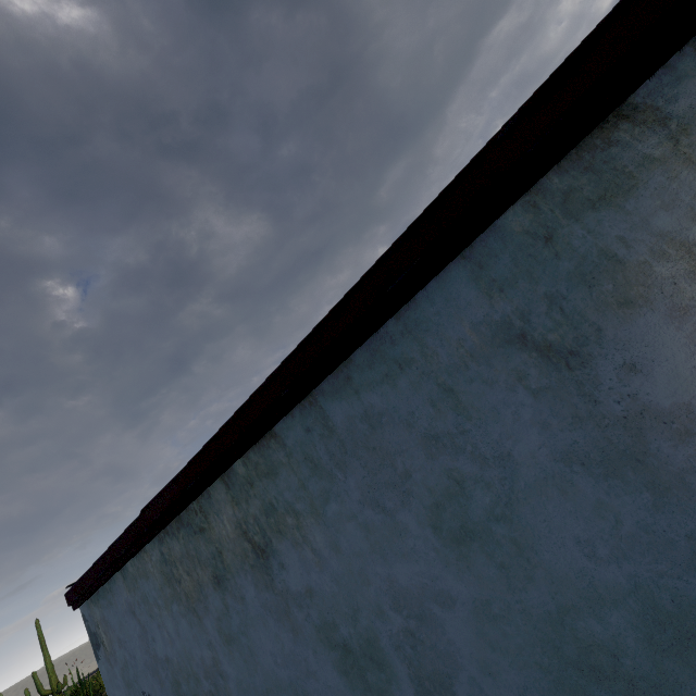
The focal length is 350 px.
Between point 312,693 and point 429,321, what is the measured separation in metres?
2.77

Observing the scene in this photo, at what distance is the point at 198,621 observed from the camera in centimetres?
322

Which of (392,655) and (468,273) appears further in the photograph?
(392,655)

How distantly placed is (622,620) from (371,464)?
1261 mm

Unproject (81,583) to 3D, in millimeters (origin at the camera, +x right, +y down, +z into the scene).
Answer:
(-3464, 3055, 4516)

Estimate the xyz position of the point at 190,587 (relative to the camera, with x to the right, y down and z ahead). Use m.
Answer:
(-1.47, 2.24, 3.25)

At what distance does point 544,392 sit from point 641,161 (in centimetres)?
96

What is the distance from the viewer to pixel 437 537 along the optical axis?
6.15 feet

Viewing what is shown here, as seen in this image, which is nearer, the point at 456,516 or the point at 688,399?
the point at 688,399

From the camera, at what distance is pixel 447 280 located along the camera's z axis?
5.73ft

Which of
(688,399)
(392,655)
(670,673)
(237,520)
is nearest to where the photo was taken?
(688,399)

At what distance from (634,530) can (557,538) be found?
0.29 meters

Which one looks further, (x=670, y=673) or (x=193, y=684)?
(x=193, y=684)

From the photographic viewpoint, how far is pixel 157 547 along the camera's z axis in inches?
139

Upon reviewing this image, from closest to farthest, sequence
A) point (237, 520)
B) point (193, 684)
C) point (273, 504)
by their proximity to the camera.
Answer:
point (273, 504), point (237, 520), point (193, 684)

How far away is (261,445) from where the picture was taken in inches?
102

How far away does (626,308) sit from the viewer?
137cm

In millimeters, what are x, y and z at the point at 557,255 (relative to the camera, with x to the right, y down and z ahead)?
(893, -397, 1484)

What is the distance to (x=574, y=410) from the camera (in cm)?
149

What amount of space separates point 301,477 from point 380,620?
0.96 m

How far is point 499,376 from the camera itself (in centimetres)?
164

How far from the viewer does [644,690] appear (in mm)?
1432

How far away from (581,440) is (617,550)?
0.46 meters
